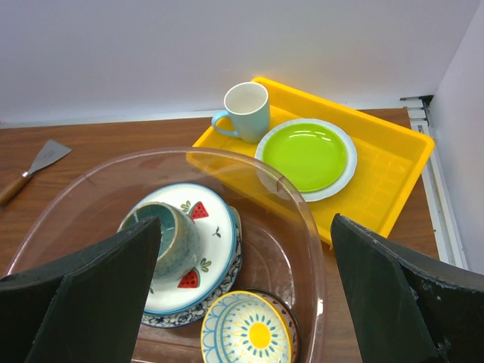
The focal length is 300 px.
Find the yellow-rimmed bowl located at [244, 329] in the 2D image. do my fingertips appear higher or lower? higher
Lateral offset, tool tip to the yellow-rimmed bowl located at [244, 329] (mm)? left: 3 mm
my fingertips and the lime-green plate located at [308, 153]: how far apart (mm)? around 422 mm
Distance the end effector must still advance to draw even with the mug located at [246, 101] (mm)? around 400 mm
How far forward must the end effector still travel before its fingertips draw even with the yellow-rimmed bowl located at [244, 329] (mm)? around 24 mm
